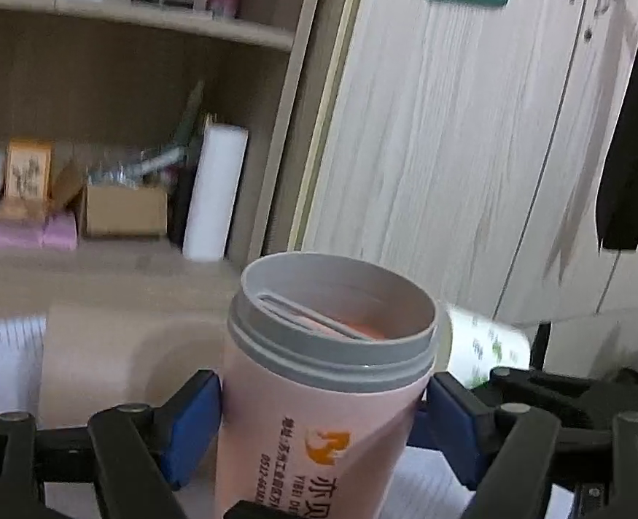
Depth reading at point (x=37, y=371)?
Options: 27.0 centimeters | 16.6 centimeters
27.0 centimeters

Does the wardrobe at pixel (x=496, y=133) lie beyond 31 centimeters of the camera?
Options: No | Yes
Yes

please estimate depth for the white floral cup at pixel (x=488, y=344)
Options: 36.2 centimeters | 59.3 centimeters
36.2 centimeters

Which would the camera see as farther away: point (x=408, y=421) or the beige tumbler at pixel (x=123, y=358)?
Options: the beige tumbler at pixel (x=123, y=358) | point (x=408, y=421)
the beige tumbler at pixel (x=123, y=358)

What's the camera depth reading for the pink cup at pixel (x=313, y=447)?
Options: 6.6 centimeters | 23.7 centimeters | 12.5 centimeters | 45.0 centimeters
12.5 centimeters

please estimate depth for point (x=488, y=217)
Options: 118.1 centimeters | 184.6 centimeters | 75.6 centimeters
75.6 centimeters

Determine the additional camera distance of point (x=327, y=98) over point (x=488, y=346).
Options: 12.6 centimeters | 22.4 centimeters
22.4 centimeters

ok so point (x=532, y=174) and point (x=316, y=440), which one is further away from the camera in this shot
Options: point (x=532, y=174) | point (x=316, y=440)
point (x=532, y=174)

